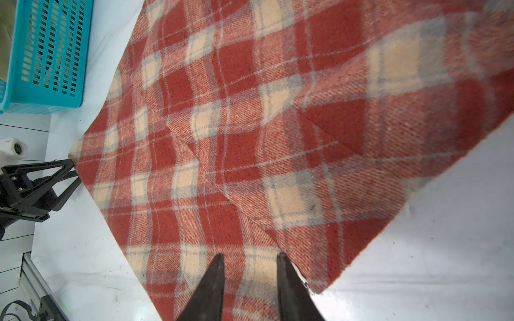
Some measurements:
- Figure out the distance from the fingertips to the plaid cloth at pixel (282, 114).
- Around 4.1 in.
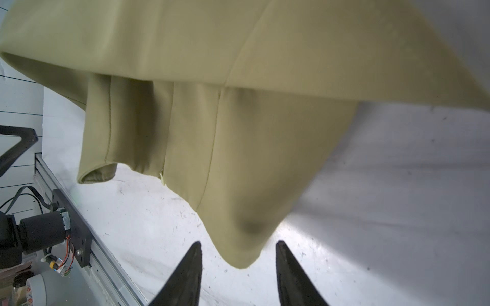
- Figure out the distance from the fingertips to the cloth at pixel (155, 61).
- Around 4.5 in.
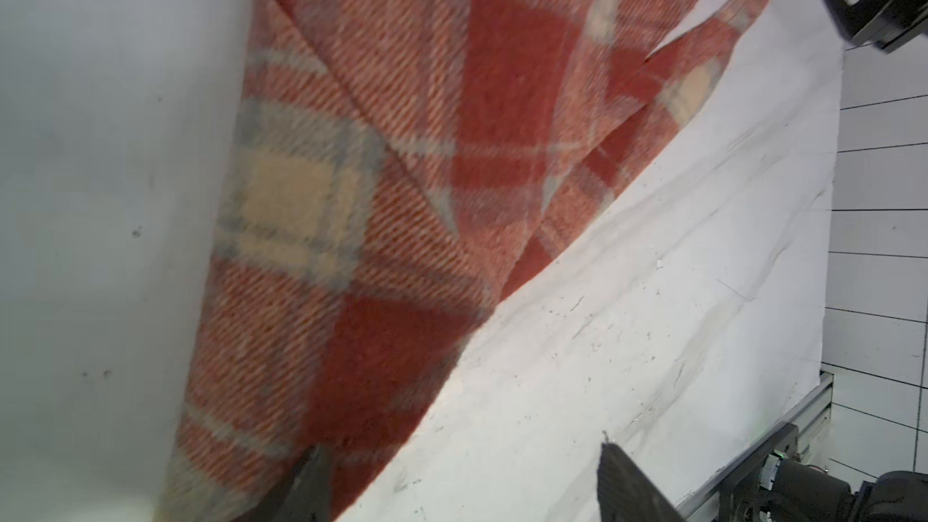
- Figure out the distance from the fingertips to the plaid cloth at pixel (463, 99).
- Around 3.5 in.
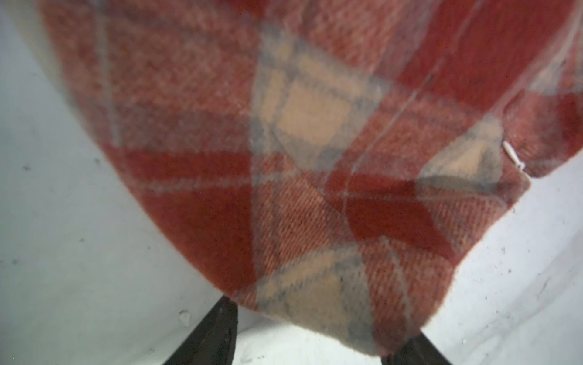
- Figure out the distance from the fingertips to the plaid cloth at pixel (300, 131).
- Around 2.8 in.
